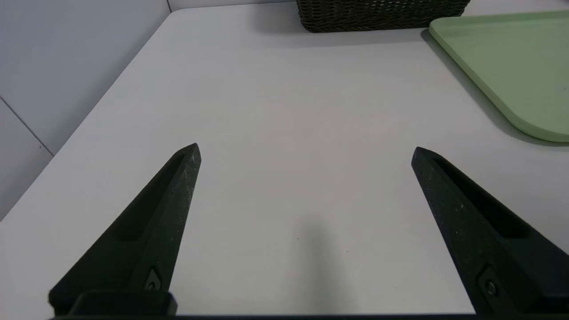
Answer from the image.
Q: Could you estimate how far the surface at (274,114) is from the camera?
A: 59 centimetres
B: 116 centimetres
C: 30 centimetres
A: C
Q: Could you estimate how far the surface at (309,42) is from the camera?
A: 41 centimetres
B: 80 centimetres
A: A
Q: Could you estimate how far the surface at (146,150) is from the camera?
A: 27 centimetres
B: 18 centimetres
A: A
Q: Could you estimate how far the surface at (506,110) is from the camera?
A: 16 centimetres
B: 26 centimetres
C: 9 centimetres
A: B
